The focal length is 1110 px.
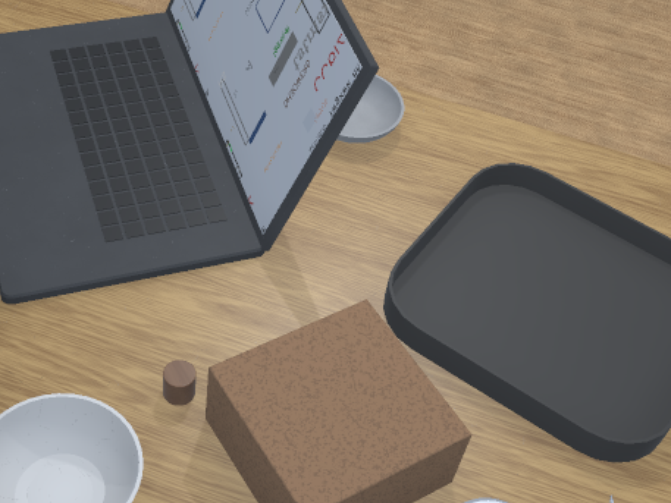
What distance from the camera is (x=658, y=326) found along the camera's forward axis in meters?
0.992

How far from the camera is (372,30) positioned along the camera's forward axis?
7.801 ft

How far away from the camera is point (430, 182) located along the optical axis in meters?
1.078

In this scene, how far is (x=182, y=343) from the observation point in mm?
919

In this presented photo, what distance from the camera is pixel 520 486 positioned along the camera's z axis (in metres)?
0.872

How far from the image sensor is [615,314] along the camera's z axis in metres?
0.994

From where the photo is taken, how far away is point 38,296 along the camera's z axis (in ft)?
3.033

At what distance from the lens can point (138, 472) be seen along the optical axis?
787 millimetres

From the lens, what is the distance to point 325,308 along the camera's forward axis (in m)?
0.962
